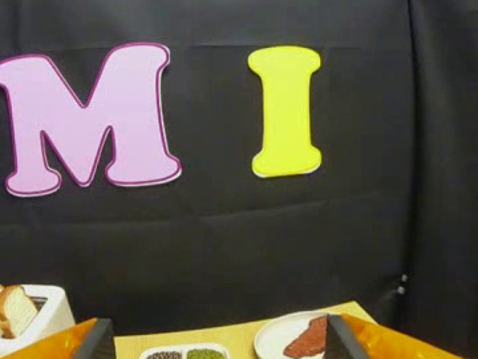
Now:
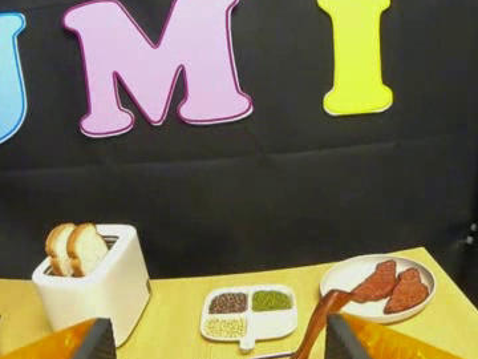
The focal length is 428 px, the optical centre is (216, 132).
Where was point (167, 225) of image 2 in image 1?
[96, 286]
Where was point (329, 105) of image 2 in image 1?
[258, 167]
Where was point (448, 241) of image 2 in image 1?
[378, 294]
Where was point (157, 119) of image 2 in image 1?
[84, 180]
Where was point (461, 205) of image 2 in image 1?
[391, 259]
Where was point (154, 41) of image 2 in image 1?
[83, 101]
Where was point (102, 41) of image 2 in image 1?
[31, 99]
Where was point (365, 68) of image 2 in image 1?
[294, 130]
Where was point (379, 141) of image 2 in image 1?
[307, 201]
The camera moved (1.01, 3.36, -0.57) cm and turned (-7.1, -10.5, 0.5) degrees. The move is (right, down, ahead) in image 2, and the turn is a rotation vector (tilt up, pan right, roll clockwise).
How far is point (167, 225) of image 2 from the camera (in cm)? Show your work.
In image 1: (96, 286)
Lens distortion: too large to triangulate
Depth ~ 89.2 cm
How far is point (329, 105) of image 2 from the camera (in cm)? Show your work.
In image 1: (258, 167)
Lens distortion: too large to triangulate
Depth ~ 85.6 cm
